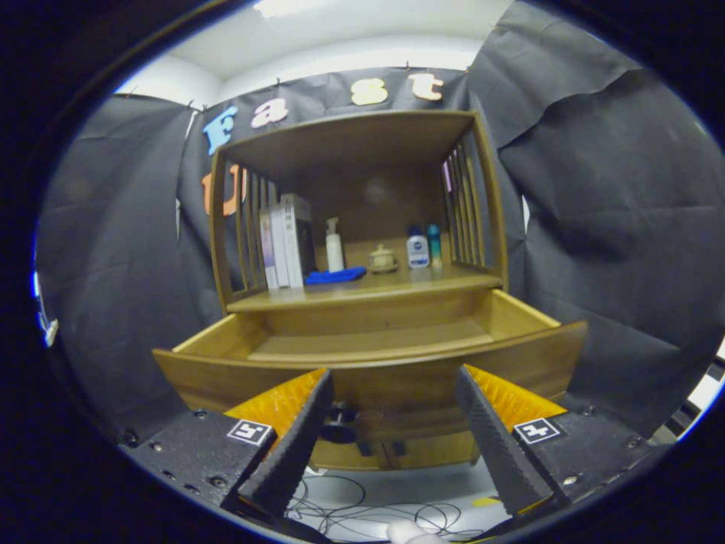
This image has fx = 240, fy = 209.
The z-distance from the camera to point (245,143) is 40.7 cm.
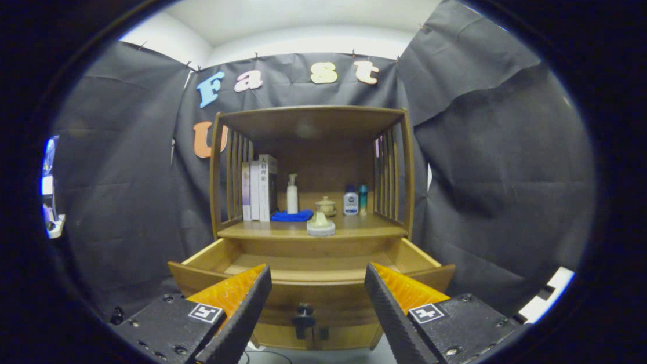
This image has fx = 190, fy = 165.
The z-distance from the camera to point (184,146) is 101.7 cm.
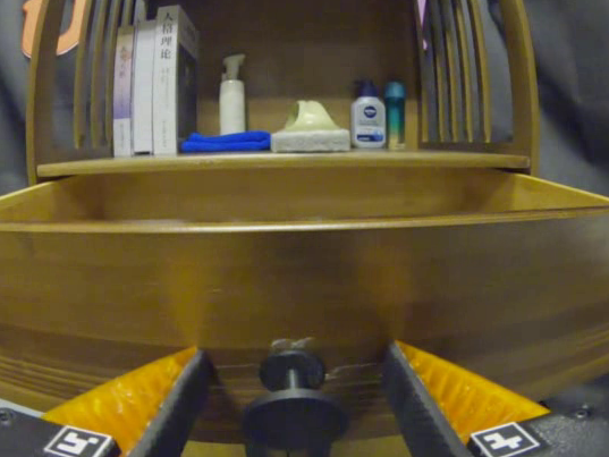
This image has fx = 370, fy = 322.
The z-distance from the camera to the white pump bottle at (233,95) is 58.5 cm.
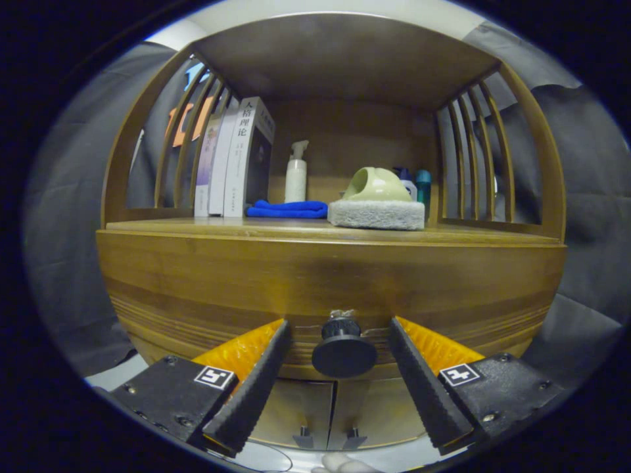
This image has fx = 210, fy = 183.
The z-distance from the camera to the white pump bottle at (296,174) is 52.5 cm.
